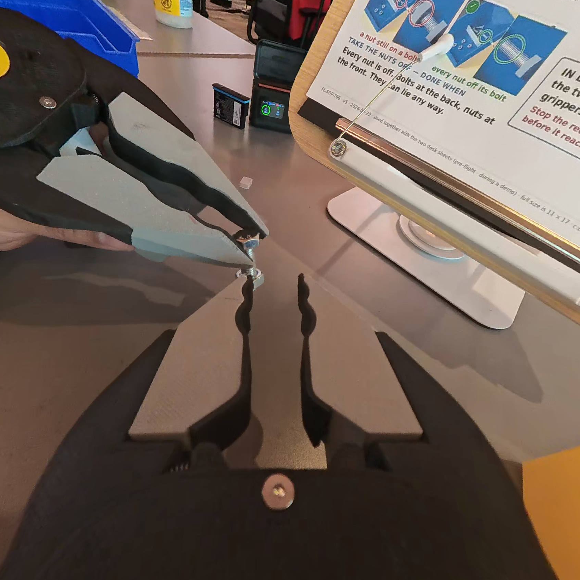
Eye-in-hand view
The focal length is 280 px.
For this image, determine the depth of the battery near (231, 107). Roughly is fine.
It's 40 centimetres away.
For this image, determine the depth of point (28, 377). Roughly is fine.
It's 15 centimetres away.
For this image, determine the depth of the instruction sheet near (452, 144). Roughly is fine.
It's 20 centimetres away.
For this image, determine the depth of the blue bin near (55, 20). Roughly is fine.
It's 34 centimetres away.
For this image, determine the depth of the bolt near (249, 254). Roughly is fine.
It's 16 centimetres away.
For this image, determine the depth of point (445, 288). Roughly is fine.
It's 29 centimetres away.
